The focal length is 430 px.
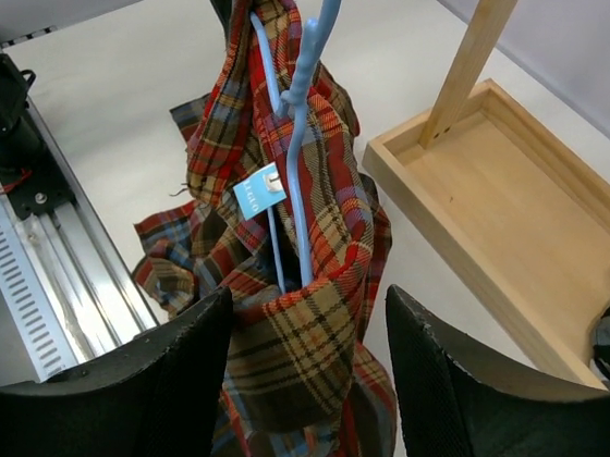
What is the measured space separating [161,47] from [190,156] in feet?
1.831

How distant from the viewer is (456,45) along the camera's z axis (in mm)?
743

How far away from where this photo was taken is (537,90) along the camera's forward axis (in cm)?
70.2

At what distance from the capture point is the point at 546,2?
2.199 feet

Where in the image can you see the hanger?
(296,121)

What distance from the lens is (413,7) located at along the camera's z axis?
78.8cm

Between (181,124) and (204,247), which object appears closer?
(204,247)

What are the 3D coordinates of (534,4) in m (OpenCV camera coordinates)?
(0.377, -0.369, 0.689)

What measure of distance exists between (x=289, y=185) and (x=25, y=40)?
2.439 ft

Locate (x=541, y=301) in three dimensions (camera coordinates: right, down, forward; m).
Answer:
(0.294, 0.091, 0.516)

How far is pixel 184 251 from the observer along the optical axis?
1.543 feet

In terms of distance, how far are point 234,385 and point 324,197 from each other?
3.07 inches

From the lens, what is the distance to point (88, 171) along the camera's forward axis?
58.5 centimetres

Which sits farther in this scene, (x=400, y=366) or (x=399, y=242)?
(x=399, y=242)

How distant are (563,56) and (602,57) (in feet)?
0.204

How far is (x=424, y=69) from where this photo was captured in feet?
2.328

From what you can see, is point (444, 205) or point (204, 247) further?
point (444, 205)

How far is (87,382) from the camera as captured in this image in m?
0.069
